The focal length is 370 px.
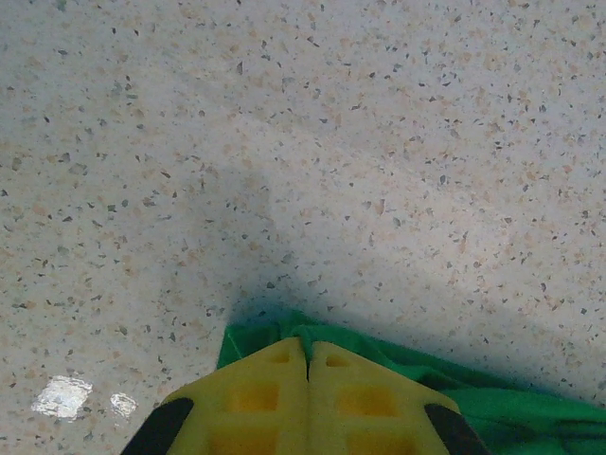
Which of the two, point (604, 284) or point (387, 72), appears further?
point (604, 284)

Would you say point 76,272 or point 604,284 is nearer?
point 76,272

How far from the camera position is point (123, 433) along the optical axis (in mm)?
134

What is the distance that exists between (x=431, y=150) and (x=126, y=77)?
116 millimetres

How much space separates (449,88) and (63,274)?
160 millimetres

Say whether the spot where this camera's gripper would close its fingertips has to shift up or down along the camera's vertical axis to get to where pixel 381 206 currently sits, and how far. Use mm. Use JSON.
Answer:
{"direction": "up", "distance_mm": 42}

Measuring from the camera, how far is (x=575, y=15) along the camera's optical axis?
0.16 metres

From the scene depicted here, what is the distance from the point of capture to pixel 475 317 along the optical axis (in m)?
0.16

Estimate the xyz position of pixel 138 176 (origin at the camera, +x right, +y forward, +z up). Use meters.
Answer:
(-0.057, 0.128, 0.018)

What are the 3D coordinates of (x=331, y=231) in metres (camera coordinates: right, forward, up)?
(0.011, 0.143, -0.002)

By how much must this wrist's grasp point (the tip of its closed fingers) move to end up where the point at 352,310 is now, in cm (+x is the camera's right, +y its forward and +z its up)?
(1.9, 5.4, 0.1)

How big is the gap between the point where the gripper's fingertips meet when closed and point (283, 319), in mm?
49

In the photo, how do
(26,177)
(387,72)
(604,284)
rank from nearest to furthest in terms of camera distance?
(26,177) → (387,72) → (604,284)

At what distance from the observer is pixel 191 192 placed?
132mm

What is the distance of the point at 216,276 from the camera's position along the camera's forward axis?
136 mm

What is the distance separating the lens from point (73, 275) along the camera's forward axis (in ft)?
0.41

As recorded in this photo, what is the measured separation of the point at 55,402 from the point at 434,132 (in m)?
0.17

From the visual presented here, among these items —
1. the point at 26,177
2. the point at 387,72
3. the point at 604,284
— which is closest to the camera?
the point at 26,177

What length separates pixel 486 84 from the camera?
150 mm

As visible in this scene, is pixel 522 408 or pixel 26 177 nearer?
pixel 26 177

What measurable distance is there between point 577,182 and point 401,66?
96mm

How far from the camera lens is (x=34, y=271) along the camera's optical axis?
0.12 meters

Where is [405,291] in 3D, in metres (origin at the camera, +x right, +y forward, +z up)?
(0.042, 0.151, -0.026)

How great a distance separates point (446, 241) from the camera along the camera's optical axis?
0.15 m

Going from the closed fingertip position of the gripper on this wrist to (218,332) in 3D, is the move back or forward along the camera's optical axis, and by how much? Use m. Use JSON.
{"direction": "forward", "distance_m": 0.044}

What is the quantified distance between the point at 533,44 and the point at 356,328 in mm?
140

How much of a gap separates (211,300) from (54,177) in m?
0.07
